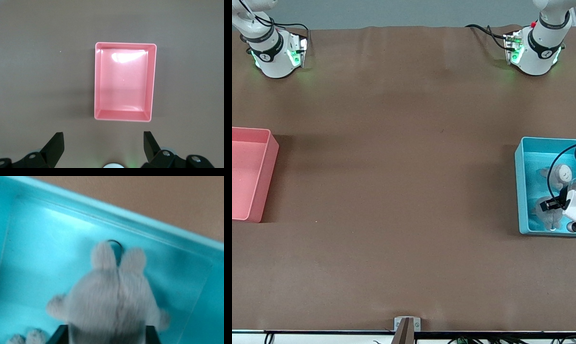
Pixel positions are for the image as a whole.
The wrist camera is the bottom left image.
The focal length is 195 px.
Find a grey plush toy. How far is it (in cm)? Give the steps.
Location: (106, 311)
Endpoints: (70, 341), (152, 293)
Size in the image = √((152 − 70)² + (341 − 293)²) = 95 px
Actual size ≈ 7.7 cm
Distance = focal length × actual size ÷ size in the image = 195 × 7.7 ÷ 95 = 15.8 cm
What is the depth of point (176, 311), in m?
0.220
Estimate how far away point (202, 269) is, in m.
0.209
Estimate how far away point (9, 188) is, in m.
0.173
